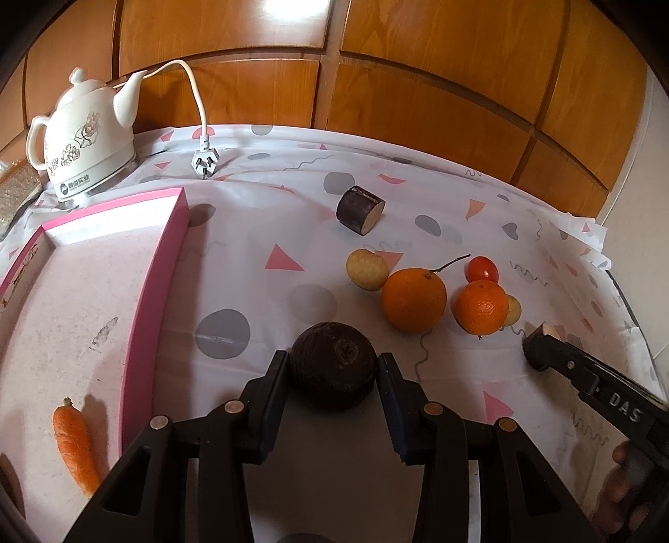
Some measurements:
Operator: If the red tomato at x=482, y=270 and the dark brown round fruit at x=335, y=384 were slid sideways until both sat on one line of sight from the camera, which would be hidden behind the other, the dark brown round fruit at x=335, y=384 or the red tomato at x=482, y=270?
A) the dark brown round fruit B) the red tomato
Robot: B) the red tomato
Operator: Suppose scene points in front of the lens get negative z values. Which object's z is the minimum of the two, the red tomato at x=482, y=270 or the dark brown round fruit at x=335, y=384?
A) the red tomato B) the dark brown round fruit
Robot: A) the red tomato
Operator: If the image were rotated 90 degrees counterclockwise, would the red tomato at x=482, y=270 be below or above the dark brown round fruit at x=335, y=384?
A) below B) above
Robot: B) above
Operator: Reading the photo left to right like a line of English text, do you come to the pink tray at x=156, y=288 before or after the photo's centre?
A) after B) before
Robot: B) before
Operator: Is pulling the red tomato at x=482, y=270 to the left in the photo a way to move it away from the dark brown round fruit at x=335, y=384?
A) yes B) no
Robot: B) no
Operator: Sorting the red tomato at x=482, y=270 and the dark brown round fruit at x=335, y=384 by pixel row counted from the top, smallest first, which ends up first in the list: the dark brown round fruit at x=335, y=384 or the red tomato at x=482, y=270?
A) the red tomato B) the dark brown round fruit
Robot: A) the red tomato
